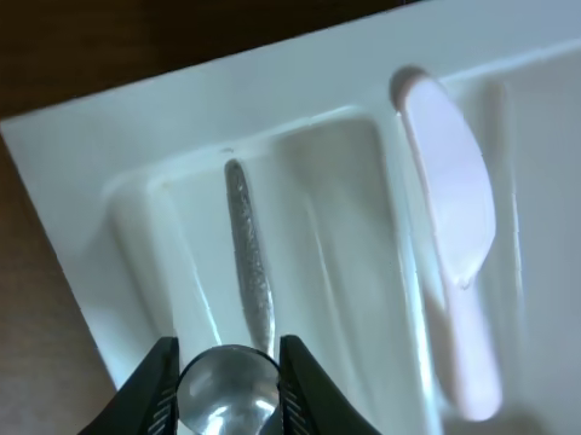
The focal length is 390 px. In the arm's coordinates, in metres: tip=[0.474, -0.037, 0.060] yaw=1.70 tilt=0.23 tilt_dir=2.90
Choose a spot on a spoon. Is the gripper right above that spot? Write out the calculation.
Spoon: pixel (249, 278)
Going straight down, the gripper lands at: (229, 357)
Error right in the picture ≈ 0.014 m
Error up in the picture ≈ -0.007 m (as if seen from straight overhead; perspective puts the point's pixel above the landing spot)
Picture right, in the arm's axes = (cos(yaw), sin(yaw)) = (cos(1.70), sin(1.70)) = (-0.129, 0.992)
Picture up, in the arm's axes = (-sin(yaw), cos(yaw)) = (-0.992, -0.129)
Move = error right * picture right + error up * picture up = 0.014 * (-0.129, 0.992) + (-0.007) * (-0.992, -0.129) = (0.005, 0.015) m
Target = tip + move = (0.474, -0.037) + (0.005, 0.015) = (0.479, -0.022) m
Length of the move = sqrt(0.005^2 + 0.015^2) = 0.016 m
Lined up (within 0.02 m)? 0.016 < 0.02, so yes
